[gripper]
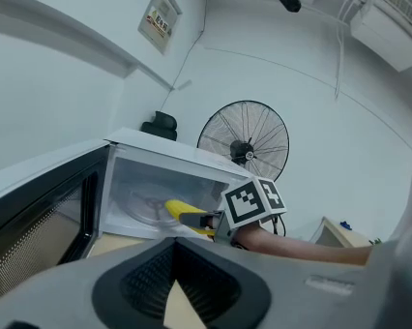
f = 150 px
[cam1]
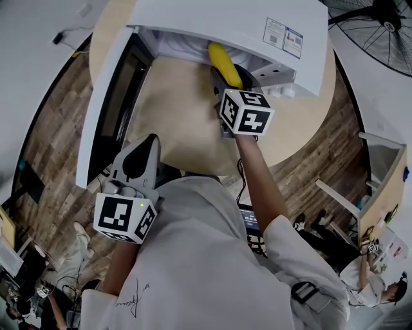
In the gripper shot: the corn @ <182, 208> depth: 33.3 centimeters.
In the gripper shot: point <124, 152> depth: 25.7 centimeters.
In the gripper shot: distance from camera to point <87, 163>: 15.4 centimeters.
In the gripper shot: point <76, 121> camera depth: 76.0 centimeters.
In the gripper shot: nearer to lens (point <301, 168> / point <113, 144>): Point <113, 144>.
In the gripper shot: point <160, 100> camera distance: 149.7 centimeters.
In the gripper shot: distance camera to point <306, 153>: 149.9 centimeters.
